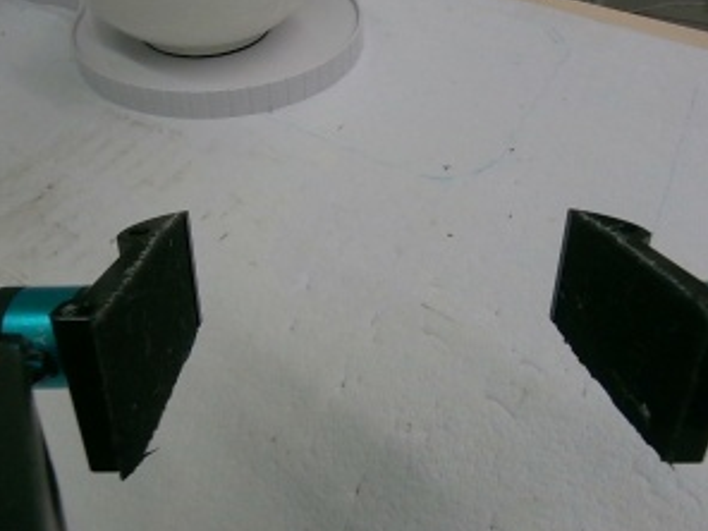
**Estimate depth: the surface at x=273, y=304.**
Roughly 185 millimetres

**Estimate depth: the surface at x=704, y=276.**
Roughly 200 millimetres

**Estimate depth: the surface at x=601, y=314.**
Roughly 94 millimetres

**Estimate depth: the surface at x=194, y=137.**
Roughly 247 millimetres

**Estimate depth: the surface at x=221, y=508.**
Roughly 140 millimetres

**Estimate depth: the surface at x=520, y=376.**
Roughly 170 millimetres

